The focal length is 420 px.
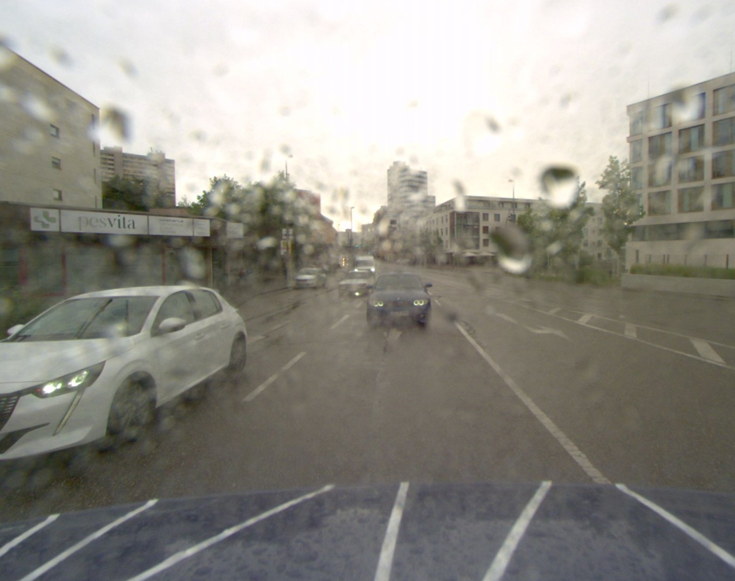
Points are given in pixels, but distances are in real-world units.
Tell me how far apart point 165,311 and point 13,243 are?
15.5m

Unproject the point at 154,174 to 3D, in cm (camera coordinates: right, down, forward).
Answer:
(-3685, -2046, 7698)

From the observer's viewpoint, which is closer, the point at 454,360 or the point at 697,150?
the point at 454,360

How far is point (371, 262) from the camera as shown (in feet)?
142

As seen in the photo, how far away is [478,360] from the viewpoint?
7.34 metres

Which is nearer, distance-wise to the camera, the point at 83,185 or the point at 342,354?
the point at 342,354

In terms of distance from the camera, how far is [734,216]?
127 feet

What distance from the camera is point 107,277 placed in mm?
18910

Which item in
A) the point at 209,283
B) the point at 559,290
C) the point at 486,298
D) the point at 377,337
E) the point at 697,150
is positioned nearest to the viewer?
the point at 377,337

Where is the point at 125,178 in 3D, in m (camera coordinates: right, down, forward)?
(-34.86, -16.49, 64.46)

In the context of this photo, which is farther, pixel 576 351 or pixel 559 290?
pixel 559 290

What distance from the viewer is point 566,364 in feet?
22.3

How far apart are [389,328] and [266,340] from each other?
3.09 m

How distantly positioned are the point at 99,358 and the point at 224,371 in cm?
211

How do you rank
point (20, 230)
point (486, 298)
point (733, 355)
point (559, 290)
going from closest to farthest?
1. point (733, 355)
2. point (20, 230)
3. point (486, 298)
4. point (559, 290)

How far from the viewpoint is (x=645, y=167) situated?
46.0 metres

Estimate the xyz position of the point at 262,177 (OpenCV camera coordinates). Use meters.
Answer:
(-12.98, -14.44, 54.56)

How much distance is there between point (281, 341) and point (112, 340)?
4913 millimetres

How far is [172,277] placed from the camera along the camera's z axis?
21750 millimetres

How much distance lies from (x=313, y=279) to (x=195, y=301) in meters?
24.4

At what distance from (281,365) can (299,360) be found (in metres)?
0.36

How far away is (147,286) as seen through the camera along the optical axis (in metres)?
20.1

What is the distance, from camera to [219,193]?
160ft
